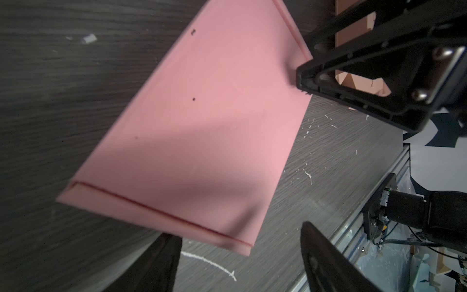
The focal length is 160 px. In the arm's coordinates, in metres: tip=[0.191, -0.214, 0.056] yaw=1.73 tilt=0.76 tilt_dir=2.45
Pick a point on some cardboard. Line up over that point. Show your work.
Cardboard: at (180, 172)
Spot straight below the gripper: (232, 229)
Gap right in the picture: about -0.031 m
Gap up in the picture: about 0.035 m
Picture right, in the arm's axes = (cos(yaw), sin(yaw)) = (cos(1.73), sin(1.73)) = (-0.159, 0.987)
Picture up, in the arm's axes = (-sin(yaw), cos(yaw)) = (-0.987, -0.159)
Move = gap right * picture right + gap up * picture up = -0.031 * (-0.159, 0.987) + 0.035 * (-0.987, -0.159) = (-0.030, -0.036) m
Target = tip + move = (0.191, -0.214) + (-0.030, -0.036) = (0.161, -0.250) m
Length of the move = sqrt((-0.030)^2 + (-0.036)^2) = 0.047 m
Lined up to begin with (within 0.02 m)? 0.047 >= 0.02, so no
